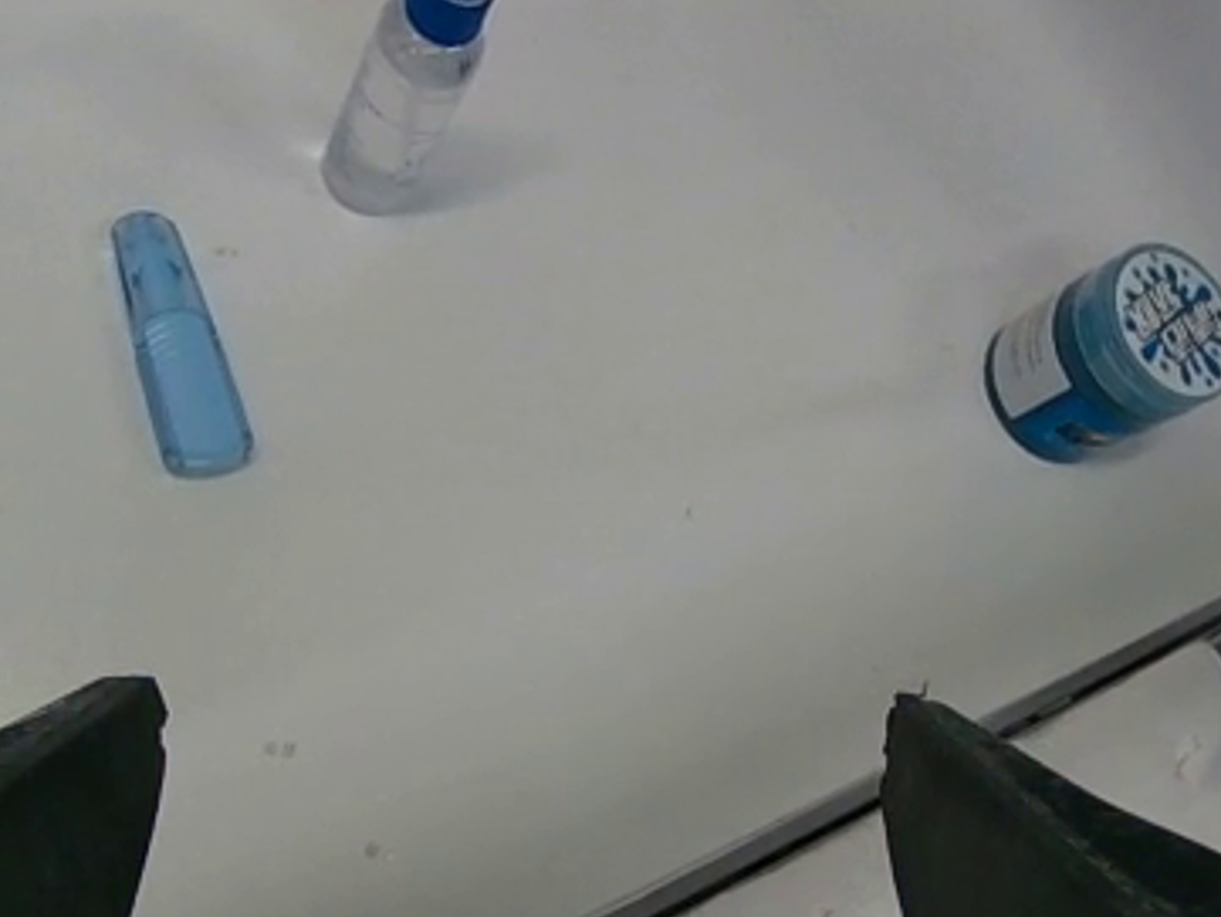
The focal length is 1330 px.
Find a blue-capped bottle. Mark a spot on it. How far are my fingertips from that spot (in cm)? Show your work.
Where the fingertips would meet: at (514, 716), depth ≈ 14.9 cm
Blue-capped bottle: at (427, 38), depth ≈ 36.7 cm
Ahead = object depth - fingertip depth = 36.7 - 14.9 = 21.8 cm
Right of the fingertips ≈ -3.3 cm
Down from the fingertips ≈ -16.3 cm
Total distance = √(ahead² + right² + down²) = √(21.8² + (-3.3)² + (-16.3)²) = 27.4 cm
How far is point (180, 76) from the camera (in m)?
0.434
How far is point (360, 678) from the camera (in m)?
0.405
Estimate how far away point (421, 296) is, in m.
0.447
